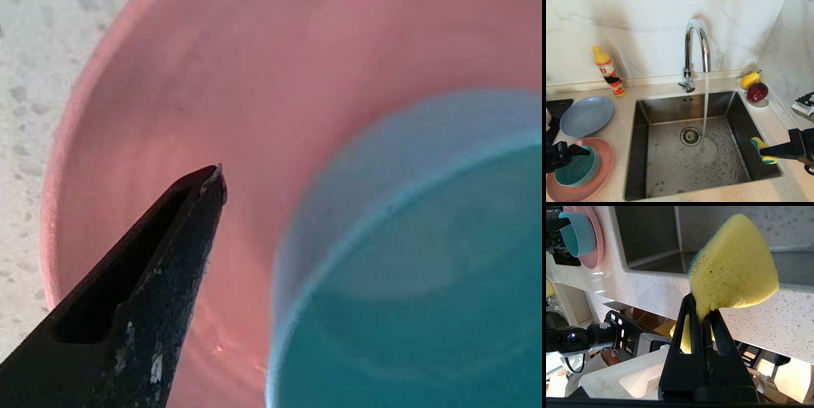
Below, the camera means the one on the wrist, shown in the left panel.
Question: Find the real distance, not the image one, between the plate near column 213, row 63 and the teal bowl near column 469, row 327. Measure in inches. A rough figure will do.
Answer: ~4 in.

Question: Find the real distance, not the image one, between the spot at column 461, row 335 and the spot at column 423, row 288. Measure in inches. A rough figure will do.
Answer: ~1 in.

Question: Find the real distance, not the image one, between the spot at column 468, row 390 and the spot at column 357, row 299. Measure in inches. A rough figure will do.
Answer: ~2 in.

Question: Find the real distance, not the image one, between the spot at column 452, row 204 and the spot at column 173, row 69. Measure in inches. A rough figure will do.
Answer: ~3 in.

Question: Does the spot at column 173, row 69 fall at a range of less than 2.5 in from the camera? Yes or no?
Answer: No.

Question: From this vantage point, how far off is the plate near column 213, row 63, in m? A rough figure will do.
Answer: ~0.14 m.

